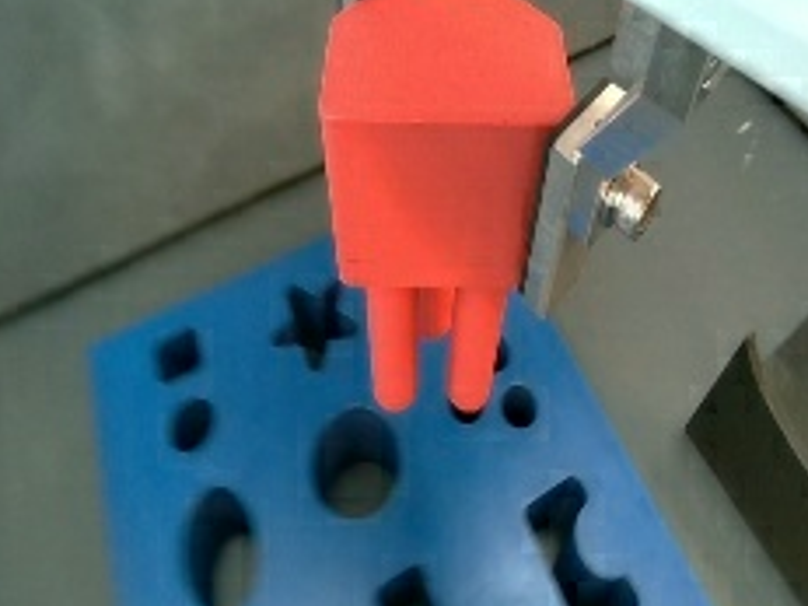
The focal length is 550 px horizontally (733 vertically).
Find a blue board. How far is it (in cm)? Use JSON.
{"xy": [515, 583], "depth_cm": 23.6}
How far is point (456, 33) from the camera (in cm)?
12.7
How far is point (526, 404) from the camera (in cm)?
28.5
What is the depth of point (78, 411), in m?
0.32
